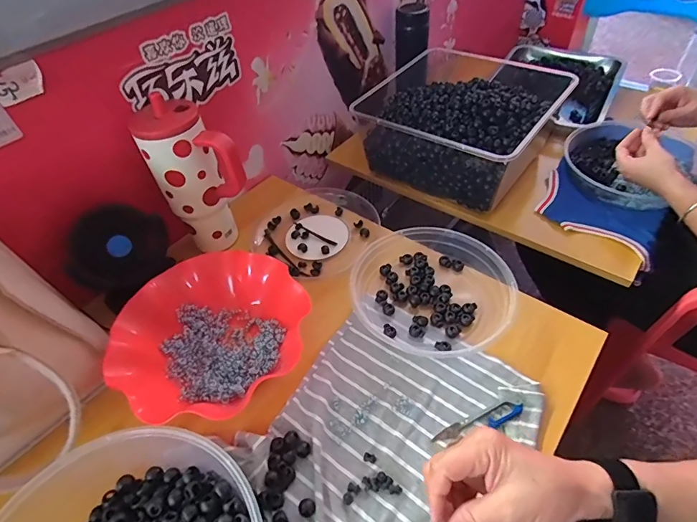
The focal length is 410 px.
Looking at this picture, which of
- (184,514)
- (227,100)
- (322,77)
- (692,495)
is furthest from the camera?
(322,77)

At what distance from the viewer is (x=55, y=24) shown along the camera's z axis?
1.096m

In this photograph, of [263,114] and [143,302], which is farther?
[263,114]

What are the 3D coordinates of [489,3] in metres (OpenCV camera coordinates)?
(0.479, -0.874, 1.382)

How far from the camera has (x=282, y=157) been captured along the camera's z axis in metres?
0.788

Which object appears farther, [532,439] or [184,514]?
[532,439]

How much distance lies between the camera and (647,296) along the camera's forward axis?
2.228ft

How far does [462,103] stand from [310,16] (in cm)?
29.9

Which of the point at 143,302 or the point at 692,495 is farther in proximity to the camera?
the point at 143,302

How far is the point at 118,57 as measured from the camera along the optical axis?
49.3 cm

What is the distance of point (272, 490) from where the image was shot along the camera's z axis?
0.394 m

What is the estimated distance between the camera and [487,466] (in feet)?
1.022

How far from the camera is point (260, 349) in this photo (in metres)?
0.494

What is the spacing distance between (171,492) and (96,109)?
0.442m

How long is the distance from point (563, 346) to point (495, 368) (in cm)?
9.2

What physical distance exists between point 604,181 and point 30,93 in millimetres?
851

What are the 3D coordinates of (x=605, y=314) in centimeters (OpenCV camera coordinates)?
(47.1, 9.8, 74.5)

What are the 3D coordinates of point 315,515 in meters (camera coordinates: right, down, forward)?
(-0.031, 0.241, 0.384)

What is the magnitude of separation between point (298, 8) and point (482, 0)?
987mm

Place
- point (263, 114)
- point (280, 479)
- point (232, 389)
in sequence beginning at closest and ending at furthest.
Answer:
1. point (280, 479)
2. point (232, 389)
3. point (263, 114)

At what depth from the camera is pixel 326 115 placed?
83.8 cm

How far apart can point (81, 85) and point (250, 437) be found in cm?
44.3

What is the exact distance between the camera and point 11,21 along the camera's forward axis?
1.043 meters
